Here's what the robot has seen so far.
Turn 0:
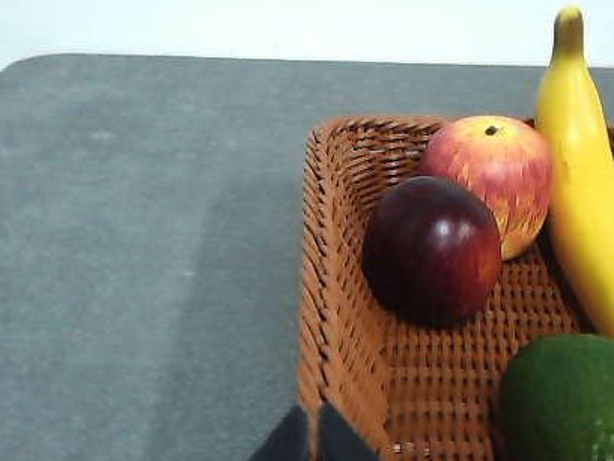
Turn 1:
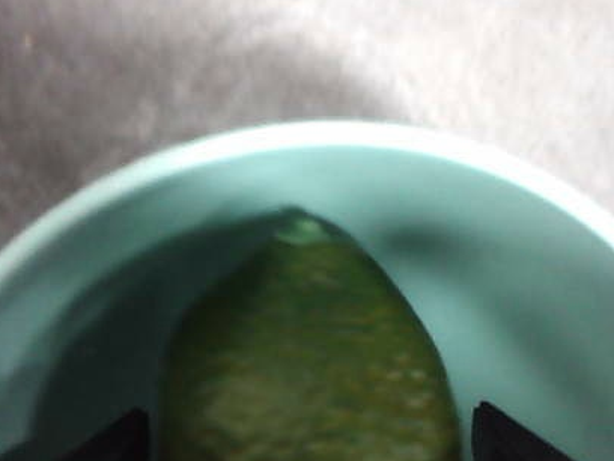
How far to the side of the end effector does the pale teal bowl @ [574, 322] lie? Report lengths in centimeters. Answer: 4 cm right.
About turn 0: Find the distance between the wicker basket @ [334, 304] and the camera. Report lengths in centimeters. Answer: 25 cm.
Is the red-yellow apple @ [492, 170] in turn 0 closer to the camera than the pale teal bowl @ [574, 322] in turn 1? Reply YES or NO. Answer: NO.
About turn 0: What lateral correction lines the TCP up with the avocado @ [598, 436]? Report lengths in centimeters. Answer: 9 cm right.
